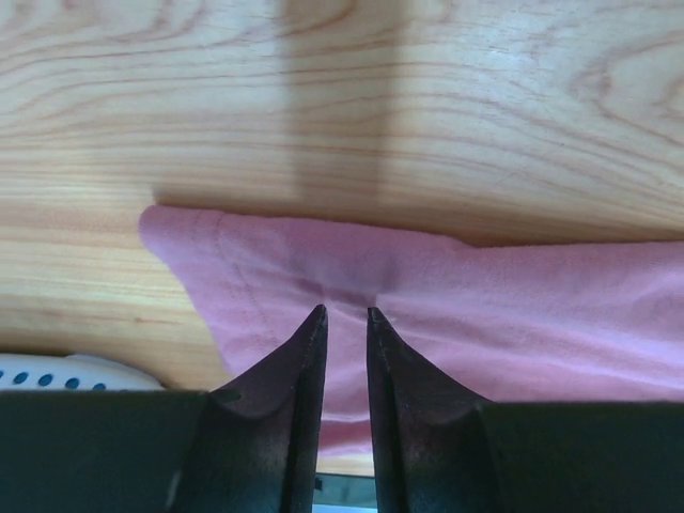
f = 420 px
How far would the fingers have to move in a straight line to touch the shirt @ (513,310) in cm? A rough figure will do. 6 cm.
